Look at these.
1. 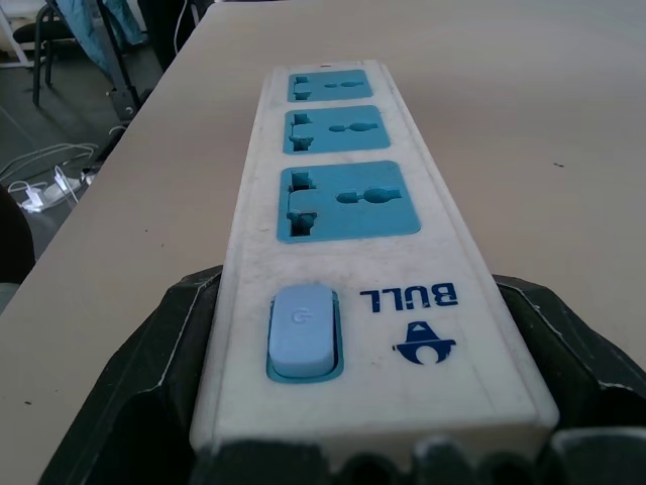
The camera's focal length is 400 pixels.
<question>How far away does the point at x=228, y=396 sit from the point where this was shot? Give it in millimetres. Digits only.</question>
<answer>61</answer>
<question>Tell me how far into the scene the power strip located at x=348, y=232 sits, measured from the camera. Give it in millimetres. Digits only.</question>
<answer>89</answer>
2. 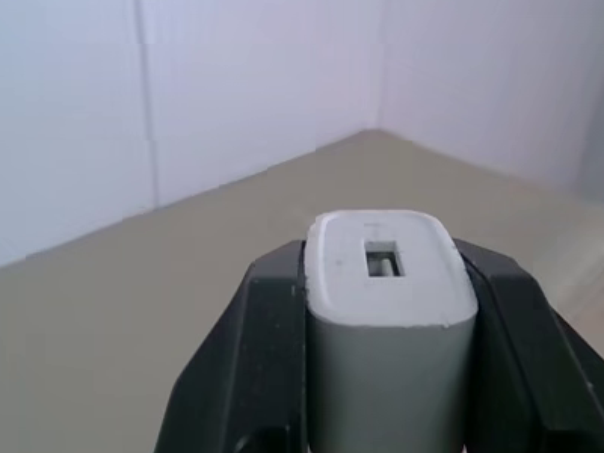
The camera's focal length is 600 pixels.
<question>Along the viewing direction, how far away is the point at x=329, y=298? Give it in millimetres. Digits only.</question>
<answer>77</answer>
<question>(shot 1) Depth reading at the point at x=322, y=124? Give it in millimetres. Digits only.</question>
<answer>131</answer>
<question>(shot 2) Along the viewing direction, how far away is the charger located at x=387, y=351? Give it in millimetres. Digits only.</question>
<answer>72</answer>
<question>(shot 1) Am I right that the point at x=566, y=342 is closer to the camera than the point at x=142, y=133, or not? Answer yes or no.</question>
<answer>yes</answer>
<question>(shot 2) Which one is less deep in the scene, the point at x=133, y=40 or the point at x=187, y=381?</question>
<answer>point at x=187, y=381</answer>
